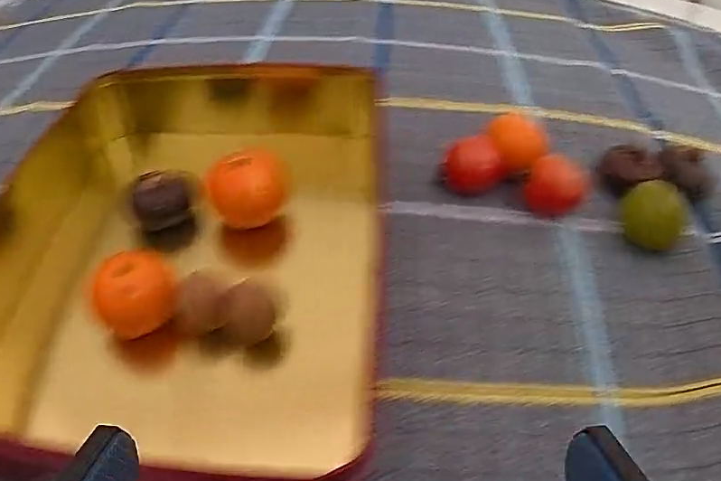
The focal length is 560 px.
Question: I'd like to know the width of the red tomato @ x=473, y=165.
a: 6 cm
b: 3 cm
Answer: b

